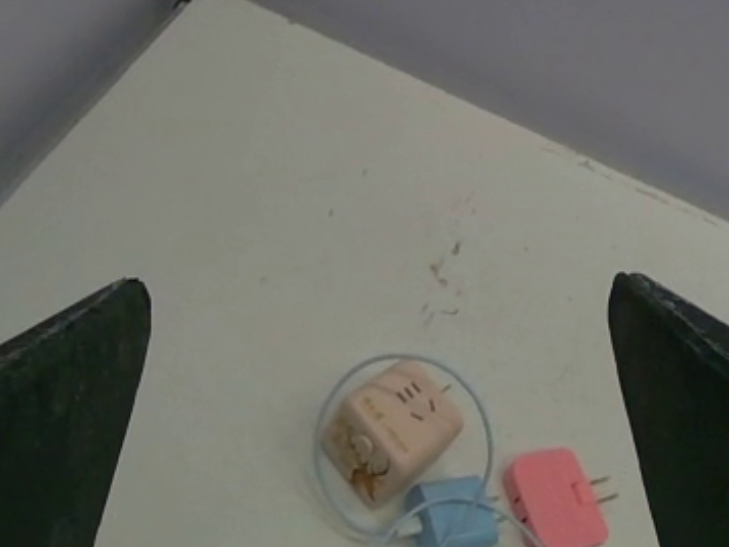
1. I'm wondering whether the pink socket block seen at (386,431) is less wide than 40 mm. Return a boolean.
False
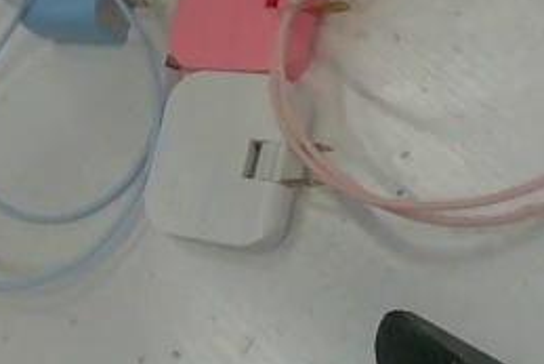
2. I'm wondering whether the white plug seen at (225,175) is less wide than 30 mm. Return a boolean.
False
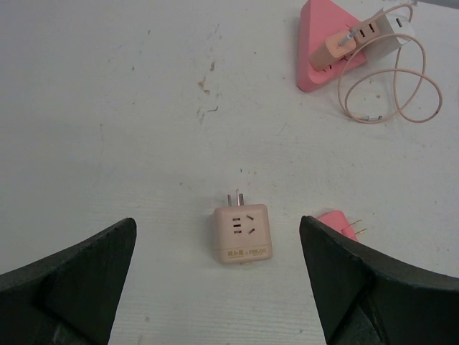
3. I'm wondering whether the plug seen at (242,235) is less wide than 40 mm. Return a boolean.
False
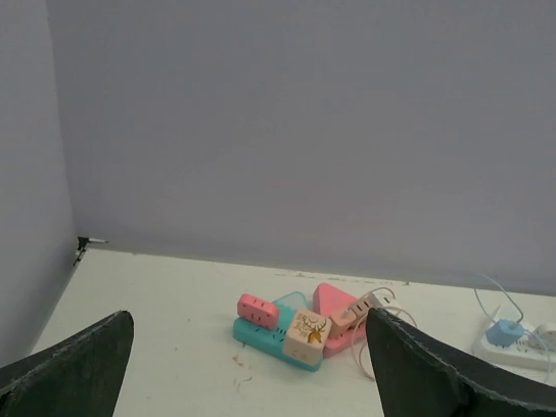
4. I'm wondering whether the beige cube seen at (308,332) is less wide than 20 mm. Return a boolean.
False
